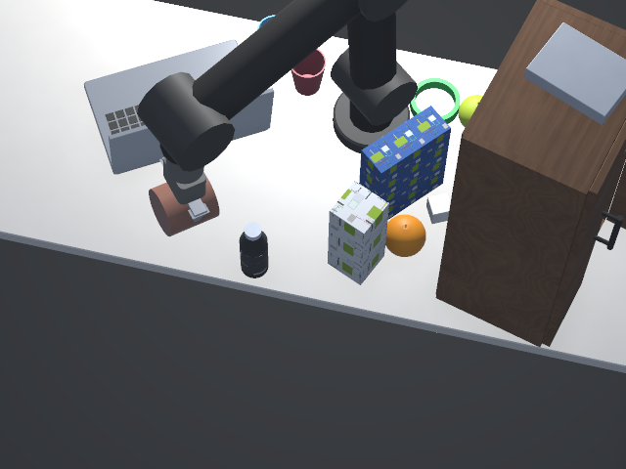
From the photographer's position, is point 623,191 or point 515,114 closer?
point 515,114

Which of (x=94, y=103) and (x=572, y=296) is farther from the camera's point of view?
(x=94, y=103)

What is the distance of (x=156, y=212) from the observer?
3.21 meters

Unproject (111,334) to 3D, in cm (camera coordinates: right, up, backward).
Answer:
(-44.3, -22.0, -405.4)

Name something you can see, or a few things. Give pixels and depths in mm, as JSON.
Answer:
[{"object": "bottle", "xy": [253, 251], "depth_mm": 3219}]

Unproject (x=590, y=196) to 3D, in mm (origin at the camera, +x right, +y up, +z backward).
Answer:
(412, 56, -2751)

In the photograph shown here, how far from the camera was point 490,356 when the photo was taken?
4038mm

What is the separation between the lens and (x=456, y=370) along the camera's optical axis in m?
4.02

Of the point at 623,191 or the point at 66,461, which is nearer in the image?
the point at 623,191

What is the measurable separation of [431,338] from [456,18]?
2.749 feet

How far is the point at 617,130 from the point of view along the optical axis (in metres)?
2.78

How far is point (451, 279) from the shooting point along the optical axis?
3205mm

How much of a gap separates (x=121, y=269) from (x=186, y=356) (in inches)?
10.14

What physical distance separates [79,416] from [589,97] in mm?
1616

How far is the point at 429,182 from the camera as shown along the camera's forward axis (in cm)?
335.2

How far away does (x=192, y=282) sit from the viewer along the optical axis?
13.487 ft

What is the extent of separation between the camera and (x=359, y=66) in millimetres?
3205

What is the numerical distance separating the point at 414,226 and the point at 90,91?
67.5cm
